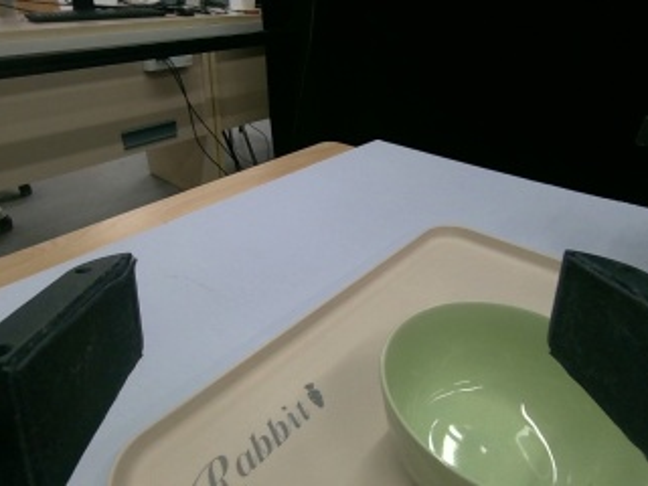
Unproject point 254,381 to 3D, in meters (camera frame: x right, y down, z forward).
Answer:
(-0.046, 0.090, 0.283)

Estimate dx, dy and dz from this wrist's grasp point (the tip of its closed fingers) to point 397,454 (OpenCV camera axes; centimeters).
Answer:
(3.8, 10.9, 13.1)

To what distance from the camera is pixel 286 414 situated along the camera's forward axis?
26.4 centimetres

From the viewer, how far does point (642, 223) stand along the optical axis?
488 millimetres

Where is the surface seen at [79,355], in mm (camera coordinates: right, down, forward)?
(-40, 18, 69)

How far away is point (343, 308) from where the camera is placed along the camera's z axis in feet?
1.146

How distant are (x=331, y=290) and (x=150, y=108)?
4.287 feet

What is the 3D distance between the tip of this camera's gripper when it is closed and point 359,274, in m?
0.284

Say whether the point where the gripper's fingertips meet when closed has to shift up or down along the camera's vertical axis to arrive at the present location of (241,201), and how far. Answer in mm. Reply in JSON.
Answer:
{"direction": "up", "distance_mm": 57}

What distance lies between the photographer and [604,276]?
84 millimetres

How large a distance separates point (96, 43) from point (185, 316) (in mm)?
1022

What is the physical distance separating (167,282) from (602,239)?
42.8 centimetres

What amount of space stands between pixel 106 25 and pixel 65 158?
16.10 inches

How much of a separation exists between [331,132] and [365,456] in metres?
1.242

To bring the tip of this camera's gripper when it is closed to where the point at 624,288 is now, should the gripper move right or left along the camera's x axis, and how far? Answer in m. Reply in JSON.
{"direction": "right", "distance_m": 0.050}

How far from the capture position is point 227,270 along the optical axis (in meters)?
0.396

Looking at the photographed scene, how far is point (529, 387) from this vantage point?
251 mm

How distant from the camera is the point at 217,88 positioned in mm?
1566

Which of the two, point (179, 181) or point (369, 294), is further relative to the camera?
point (179, 181)

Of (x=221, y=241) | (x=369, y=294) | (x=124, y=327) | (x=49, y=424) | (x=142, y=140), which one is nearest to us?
(x=49, y=424)

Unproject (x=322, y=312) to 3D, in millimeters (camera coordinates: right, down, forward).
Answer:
(-1, 53, 336)

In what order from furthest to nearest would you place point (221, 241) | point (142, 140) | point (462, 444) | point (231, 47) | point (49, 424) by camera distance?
point (142, 140)
point (231, 47)
point (221, 241)
point (462, 444)
point (49, 424)

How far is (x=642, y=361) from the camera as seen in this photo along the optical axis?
0.248 ft

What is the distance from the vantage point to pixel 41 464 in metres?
0.060

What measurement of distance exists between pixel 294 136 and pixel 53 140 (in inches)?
29.50

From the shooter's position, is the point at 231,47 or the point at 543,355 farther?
the point at 231,47

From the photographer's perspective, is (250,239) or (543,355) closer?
(543,355)
